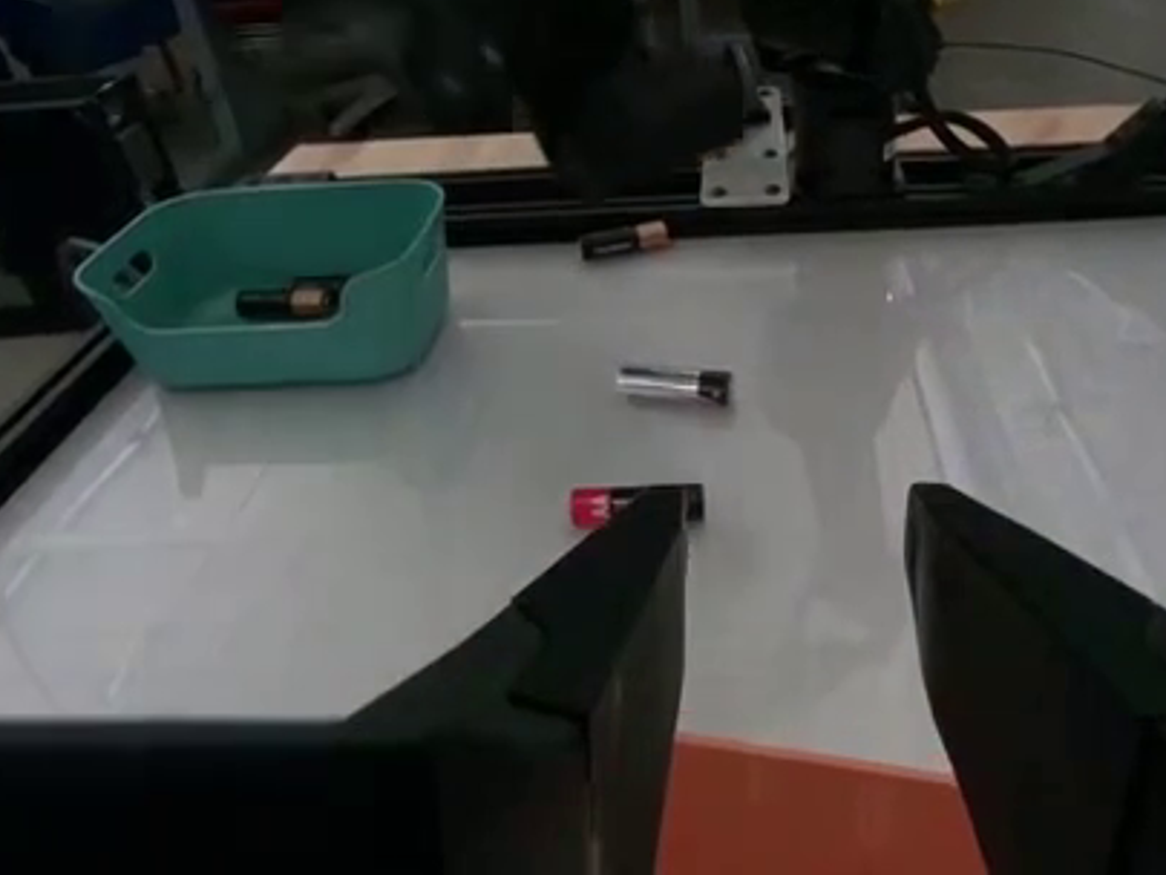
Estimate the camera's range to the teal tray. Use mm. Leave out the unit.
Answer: 500
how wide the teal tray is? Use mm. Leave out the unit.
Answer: 156
